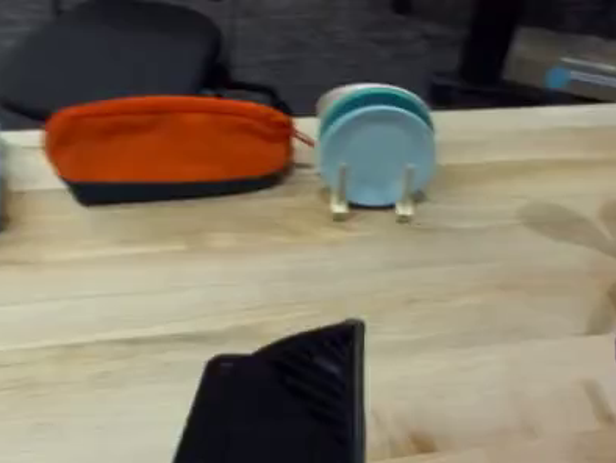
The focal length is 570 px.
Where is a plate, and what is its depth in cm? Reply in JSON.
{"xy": [379, 139], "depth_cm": 53.9}
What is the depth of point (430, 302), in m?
0.552
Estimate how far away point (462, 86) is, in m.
1.937
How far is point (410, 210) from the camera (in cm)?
58.9
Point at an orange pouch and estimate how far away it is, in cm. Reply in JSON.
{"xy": [154, 147], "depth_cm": 55.1}
